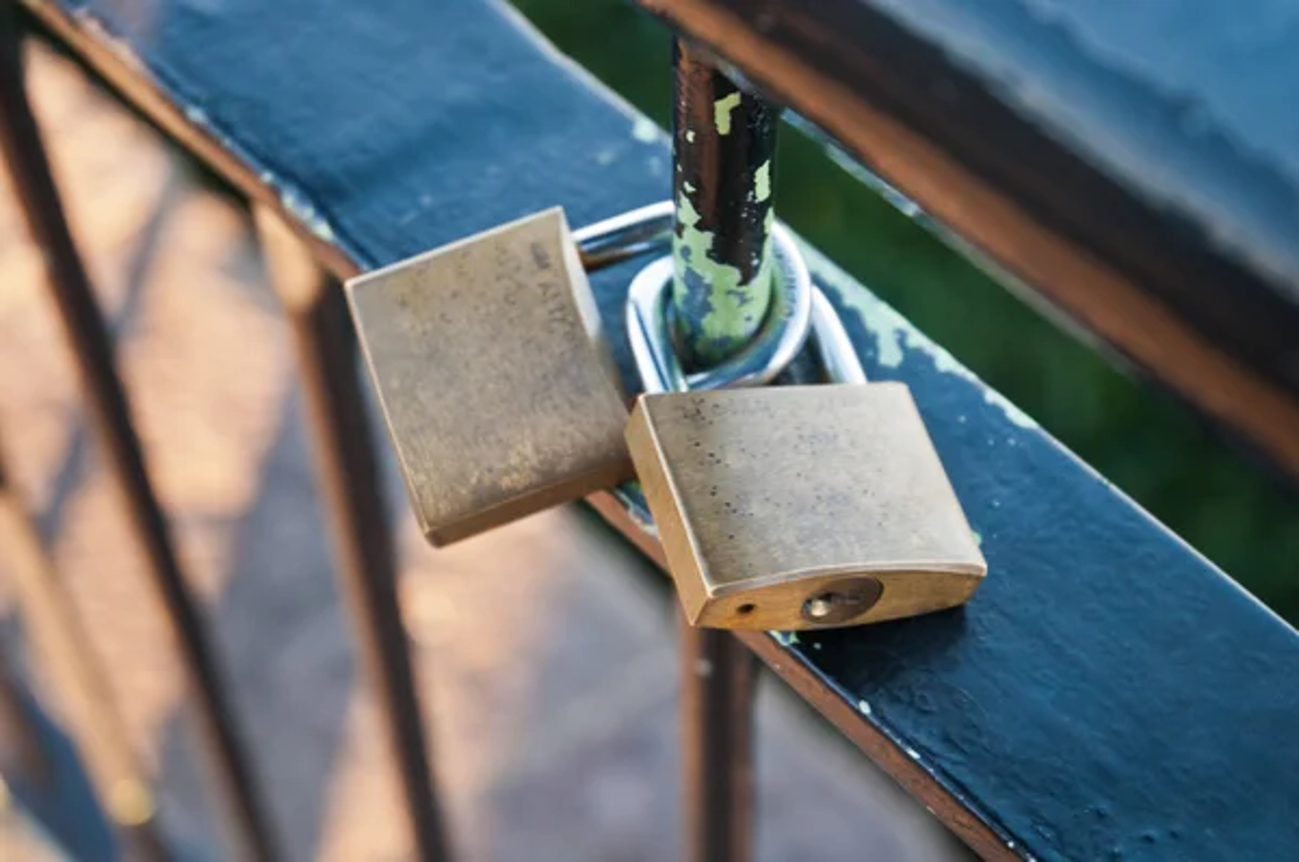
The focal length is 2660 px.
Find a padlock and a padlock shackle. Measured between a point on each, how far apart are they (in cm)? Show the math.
Padlock: pixel (520, 367), depth ≈ 40.4 cm
Padlock shackle: pixel (758, 349), depth ≈ 39.0 cm
Offset in the image plane ≈ 3.6 cm
Depth offset = 40.4 − 39.0 = 1.4 cm
Distance = √(offset in the image plane² + depth offset²) = √(3.6² + 1.4²) = 3.9 cm
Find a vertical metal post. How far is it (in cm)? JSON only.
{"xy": [719, 209], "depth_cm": 35.5}
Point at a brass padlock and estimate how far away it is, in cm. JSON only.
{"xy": [802, 499], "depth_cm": 37.3}
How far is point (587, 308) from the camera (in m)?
0.399
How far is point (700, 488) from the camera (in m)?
0.371
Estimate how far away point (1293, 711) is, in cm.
36.8
